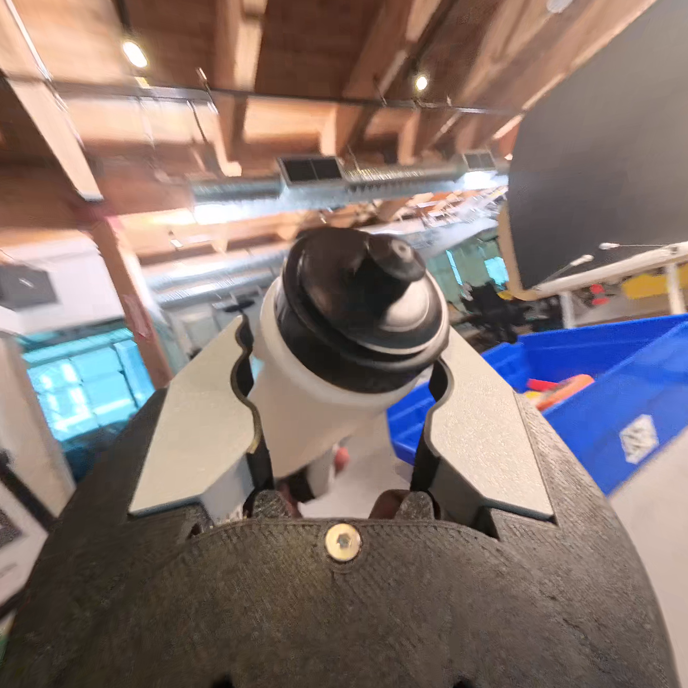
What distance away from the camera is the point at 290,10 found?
208.9 cm

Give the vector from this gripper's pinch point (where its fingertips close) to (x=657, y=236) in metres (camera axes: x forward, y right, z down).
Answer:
(0.261, 0.450, -0.140)

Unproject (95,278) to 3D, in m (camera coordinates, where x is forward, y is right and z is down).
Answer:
(3.761, -3.233, -0.852)

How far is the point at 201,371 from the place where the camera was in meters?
0.10

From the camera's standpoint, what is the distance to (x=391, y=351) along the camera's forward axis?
0.09 m

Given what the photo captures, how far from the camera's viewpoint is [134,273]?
311.9 cm

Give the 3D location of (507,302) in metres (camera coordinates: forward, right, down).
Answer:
(4.043, 2.286, -0.575)

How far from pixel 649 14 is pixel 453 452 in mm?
807

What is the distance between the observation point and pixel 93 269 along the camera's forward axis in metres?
3.76

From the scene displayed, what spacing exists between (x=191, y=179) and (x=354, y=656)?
122.20 inches

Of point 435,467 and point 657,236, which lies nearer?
point 435,467

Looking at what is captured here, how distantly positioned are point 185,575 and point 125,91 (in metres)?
2.50

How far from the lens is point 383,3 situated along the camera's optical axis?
226.0 cm

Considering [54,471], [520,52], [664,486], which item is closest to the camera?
[664,486]

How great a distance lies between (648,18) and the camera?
45.4cm

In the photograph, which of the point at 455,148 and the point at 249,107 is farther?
the point at 455,148

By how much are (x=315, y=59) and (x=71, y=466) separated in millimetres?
5258

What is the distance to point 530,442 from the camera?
7.3 centimetres

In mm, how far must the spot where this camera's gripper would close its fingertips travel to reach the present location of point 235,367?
70

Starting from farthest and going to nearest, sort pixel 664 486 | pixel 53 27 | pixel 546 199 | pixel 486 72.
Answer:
pixel 486 72 → pixel 53 27 → pixel 546 199 → pixel 664 486

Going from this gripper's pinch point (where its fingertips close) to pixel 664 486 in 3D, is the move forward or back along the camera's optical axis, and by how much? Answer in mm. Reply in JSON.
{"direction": "forward", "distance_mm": 85}

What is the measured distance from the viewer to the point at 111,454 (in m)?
0.07

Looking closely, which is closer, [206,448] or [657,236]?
[206,448]

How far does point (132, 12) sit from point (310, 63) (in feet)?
4.32

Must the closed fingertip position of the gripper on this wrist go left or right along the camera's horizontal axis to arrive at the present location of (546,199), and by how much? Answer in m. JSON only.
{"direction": "right", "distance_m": 0.393}

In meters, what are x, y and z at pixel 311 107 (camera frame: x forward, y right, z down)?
(3.005, -0.338, -2.461)

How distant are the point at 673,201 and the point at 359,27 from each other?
315.4cm
